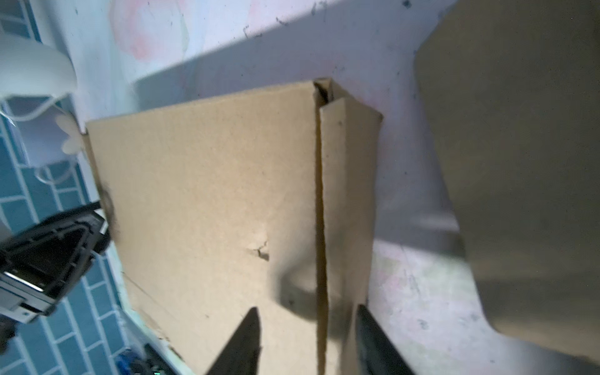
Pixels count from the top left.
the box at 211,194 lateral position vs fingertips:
0.051m to the left
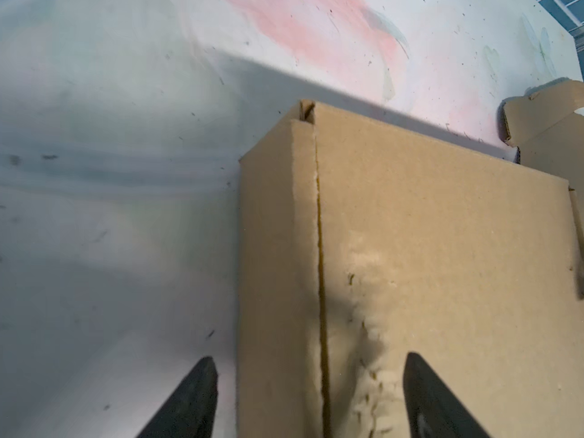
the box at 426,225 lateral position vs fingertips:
0.057m to the right
